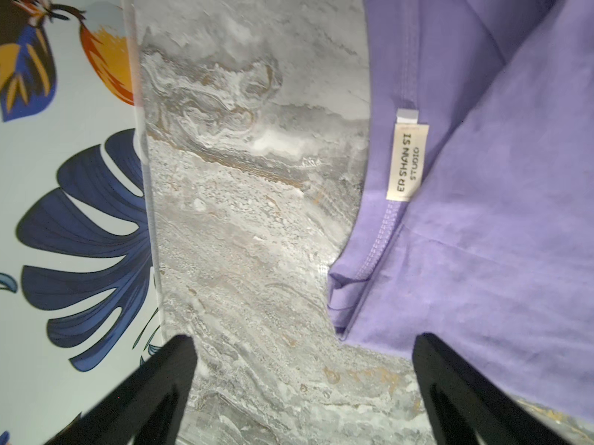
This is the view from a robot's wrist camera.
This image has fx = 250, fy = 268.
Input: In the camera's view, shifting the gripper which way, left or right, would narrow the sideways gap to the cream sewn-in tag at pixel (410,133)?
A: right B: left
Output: A
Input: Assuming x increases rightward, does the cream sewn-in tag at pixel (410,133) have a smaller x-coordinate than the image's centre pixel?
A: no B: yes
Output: A
